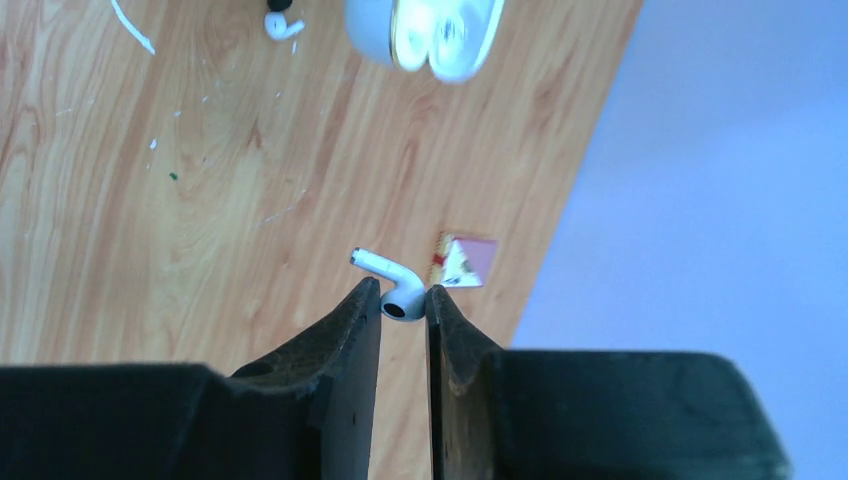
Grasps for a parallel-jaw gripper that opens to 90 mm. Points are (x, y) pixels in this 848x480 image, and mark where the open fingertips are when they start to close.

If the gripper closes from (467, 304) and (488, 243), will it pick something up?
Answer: No

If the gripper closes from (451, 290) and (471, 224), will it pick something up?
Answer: Yes

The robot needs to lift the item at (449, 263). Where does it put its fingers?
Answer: [[449, 288], [469, 226]]

